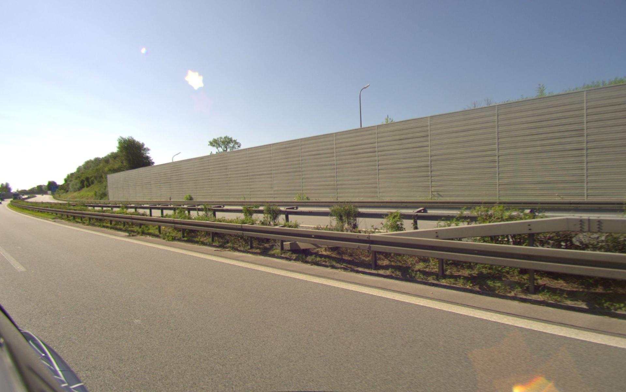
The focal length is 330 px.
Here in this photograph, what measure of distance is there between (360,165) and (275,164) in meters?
10.0

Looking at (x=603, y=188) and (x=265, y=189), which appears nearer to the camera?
(x=603, y=188)

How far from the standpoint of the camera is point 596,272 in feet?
13.1

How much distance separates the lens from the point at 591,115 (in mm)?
16462

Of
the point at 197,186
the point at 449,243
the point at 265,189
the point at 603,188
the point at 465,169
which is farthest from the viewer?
the point at 197,186

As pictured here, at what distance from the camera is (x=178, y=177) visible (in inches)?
1859

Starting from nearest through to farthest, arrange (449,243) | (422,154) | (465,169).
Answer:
(449,243) < (465,169) < (422,154)

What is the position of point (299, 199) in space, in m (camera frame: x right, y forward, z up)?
(-0.83, 29.90, -0.42)

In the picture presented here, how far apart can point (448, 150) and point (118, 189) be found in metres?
67.9

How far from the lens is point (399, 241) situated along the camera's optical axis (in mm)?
5690

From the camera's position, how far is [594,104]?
1633cm

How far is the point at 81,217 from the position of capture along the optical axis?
21452mm

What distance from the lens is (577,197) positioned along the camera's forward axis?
668 inches

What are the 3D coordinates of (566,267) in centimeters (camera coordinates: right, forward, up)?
(333, 418, -90)

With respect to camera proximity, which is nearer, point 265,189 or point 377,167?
point 377,167

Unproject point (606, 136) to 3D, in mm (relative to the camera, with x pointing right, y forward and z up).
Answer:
(14786, 16113, 2829)

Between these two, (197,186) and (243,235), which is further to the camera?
(197,186)

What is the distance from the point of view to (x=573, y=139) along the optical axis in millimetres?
16953

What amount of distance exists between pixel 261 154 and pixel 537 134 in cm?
2356

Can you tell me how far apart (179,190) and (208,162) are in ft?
30.0

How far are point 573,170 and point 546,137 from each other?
2.13 metres

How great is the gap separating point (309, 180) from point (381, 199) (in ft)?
24.2

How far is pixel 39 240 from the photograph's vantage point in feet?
41.1
